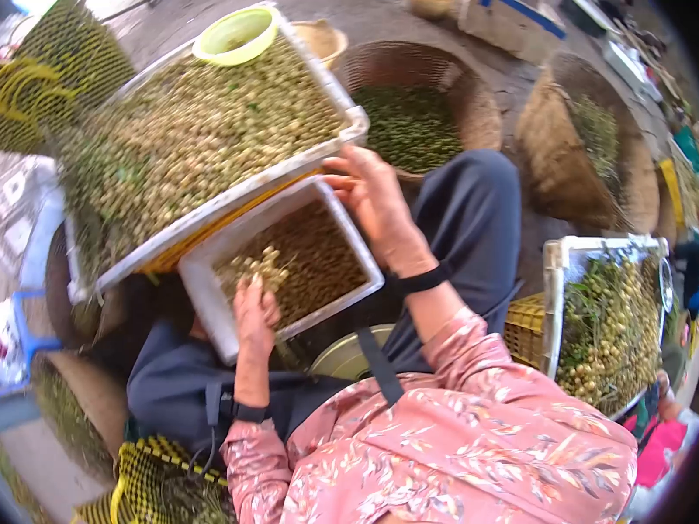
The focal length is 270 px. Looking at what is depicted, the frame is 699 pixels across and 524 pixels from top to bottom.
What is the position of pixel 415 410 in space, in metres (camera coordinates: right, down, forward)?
(0.078, 0.168, 0.266)

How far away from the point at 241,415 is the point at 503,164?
20.75 inches

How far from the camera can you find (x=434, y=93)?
800mm

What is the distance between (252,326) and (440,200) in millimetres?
333

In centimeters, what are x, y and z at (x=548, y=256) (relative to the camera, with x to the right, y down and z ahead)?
(44.5, -1.0, 47.6)

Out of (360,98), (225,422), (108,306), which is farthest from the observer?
(360,98)

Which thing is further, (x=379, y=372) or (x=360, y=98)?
(x=360, y=98)

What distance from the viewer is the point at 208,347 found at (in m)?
0.554

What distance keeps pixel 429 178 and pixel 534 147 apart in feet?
1.777

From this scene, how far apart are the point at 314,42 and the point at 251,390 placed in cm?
105.1

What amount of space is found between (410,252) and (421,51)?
0.832 meters

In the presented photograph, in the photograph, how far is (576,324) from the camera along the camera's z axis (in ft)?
1.404

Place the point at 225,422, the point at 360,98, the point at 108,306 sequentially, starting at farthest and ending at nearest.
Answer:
the point at 360,98 > the point at 108,306 > the point at 225,422

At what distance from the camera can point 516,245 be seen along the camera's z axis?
0.351m

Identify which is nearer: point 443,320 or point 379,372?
point 443,320

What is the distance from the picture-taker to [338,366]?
1.664 feet

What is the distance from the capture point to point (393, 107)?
78.9cm

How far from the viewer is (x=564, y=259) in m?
0.417

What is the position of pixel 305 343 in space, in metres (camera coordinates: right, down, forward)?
(-0.135, 0.253, 0.796)

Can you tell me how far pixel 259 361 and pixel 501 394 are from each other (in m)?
0.322

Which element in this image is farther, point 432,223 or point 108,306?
point 108,306

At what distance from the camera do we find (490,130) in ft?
2.283

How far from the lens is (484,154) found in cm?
32.9
